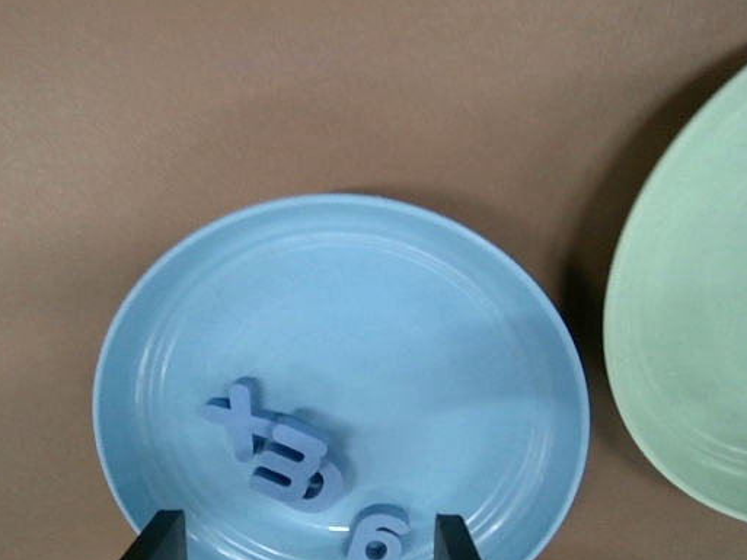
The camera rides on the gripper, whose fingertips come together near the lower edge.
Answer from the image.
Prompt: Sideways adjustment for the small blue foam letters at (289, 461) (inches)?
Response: The lateral move that lines the hand up with the small blue foam letters at (289, 461) is 0.5 inches to the left.

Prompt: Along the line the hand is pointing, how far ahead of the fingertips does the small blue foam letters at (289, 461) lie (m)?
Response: For the fingertips to be even with the small blue foam letters at (289, 461), the arm must advance 0.074 meters.

